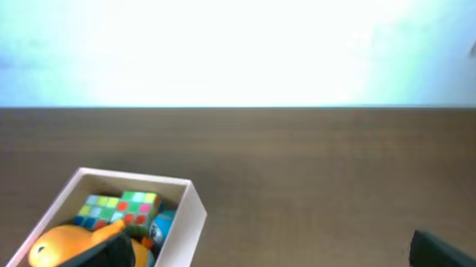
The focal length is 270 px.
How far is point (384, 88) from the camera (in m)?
0.59
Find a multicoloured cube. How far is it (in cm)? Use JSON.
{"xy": [134, 207], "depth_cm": 41.9}
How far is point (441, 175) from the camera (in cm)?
49.4
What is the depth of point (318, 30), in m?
0.50
